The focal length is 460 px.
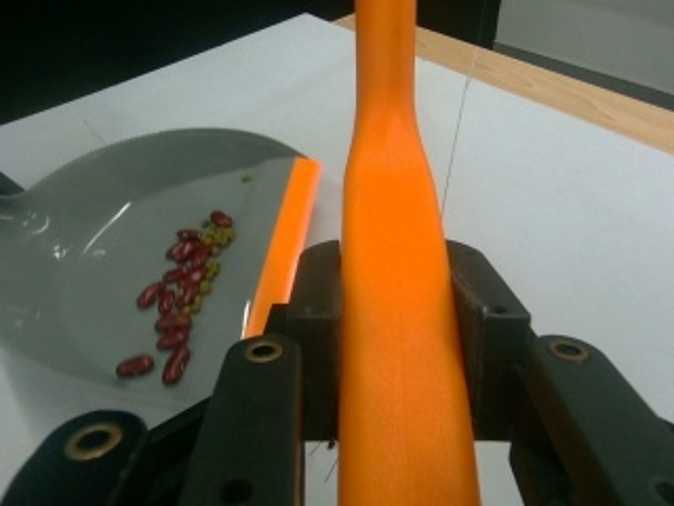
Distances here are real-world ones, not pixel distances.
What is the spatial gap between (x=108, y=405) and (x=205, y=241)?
0.101 m

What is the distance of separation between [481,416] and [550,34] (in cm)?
185.2

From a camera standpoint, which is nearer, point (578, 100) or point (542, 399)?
point (542, 399)

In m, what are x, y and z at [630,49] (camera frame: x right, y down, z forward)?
(0.957, -0.662, 1.456)

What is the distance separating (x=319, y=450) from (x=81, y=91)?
482 mm

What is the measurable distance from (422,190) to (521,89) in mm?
395

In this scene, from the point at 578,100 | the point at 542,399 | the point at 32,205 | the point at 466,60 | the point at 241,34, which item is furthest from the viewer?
the point at 241,34

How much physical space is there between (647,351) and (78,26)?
0.564m

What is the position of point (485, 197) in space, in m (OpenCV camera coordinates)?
(0.101, -0.038, 0.308)

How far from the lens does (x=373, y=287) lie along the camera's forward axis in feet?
0.288

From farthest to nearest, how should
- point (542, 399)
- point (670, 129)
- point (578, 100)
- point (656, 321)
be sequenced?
point (578, 100), point (670, 129), point (656, 321), point (542, 399)

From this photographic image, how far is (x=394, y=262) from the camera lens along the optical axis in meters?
0.091

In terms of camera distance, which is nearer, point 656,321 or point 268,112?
point 656,321

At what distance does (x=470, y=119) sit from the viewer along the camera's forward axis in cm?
37.6

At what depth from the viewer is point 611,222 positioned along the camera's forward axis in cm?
28.1

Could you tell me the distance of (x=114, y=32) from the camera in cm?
49.4

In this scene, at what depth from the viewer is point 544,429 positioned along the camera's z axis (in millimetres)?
67

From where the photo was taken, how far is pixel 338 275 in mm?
92

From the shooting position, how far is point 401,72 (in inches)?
4.71

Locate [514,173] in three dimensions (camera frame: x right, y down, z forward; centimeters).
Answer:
(12.7, -5.6, 32.3)

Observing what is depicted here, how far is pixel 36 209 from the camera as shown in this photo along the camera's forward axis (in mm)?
260

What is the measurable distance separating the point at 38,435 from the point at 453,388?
0.733 ft
